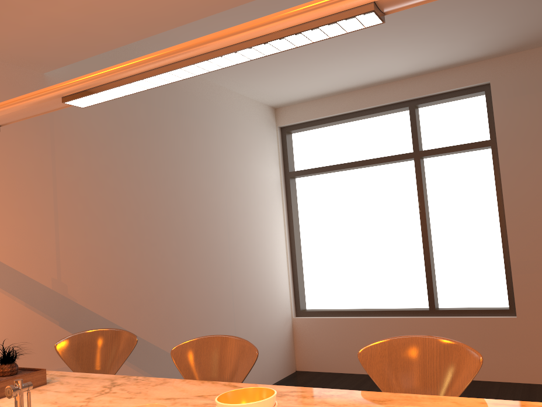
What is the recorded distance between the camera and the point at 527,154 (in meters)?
4.70

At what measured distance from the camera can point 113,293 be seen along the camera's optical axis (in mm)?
3569

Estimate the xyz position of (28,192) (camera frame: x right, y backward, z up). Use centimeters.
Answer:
(-144, -308, 6)

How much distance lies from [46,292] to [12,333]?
0.31 meters

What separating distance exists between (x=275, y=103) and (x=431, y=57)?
1.81m

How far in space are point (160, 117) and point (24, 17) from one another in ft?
5.66

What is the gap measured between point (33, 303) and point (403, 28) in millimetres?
3256

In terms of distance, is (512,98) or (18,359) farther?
(512,98)

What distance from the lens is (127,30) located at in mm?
2749

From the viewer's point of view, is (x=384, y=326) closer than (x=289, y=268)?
Yes

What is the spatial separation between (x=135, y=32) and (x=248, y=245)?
279 centimetres

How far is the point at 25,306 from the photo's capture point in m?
2.98

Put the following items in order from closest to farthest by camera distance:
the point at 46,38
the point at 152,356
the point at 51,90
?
1. the point at 51,90
2. the point at 46,38
3. the point at 152,356

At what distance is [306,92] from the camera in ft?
18.1

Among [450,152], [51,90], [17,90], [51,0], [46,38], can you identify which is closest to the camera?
[51,90]

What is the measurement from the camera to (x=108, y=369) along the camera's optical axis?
2.58m

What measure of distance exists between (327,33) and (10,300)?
2558 millimetres

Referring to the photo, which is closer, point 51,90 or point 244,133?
point 51,90

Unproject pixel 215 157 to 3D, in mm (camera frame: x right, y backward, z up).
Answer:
(-516, -4848, 434)

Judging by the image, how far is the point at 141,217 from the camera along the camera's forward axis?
3886mm

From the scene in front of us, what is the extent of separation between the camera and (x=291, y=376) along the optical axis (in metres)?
5.57

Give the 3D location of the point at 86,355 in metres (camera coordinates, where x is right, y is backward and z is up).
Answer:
(-0.93, -2.61, -0.77)

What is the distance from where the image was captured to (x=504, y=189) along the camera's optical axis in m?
4.78
